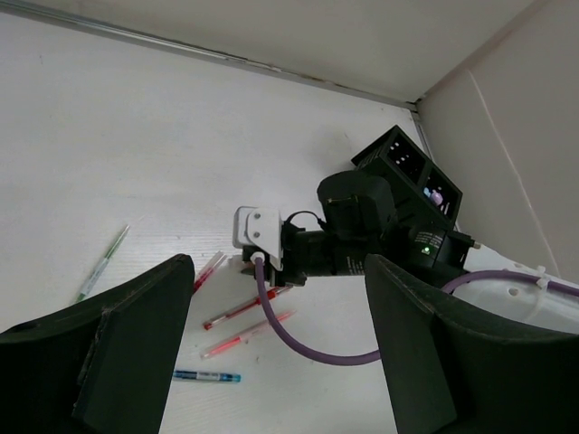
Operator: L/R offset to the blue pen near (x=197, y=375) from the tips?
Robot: left: 11.1 centimetres
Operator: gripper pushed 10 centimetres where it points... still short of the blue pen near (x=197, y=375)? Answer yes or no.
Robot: no
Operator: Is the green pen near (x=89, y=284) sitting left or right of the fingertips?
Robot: left
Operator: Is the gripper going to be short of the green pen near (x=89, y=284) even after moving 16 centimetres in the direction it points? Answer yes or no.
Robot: no
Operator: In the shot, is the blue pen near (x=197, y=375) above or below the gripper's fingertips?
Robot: below
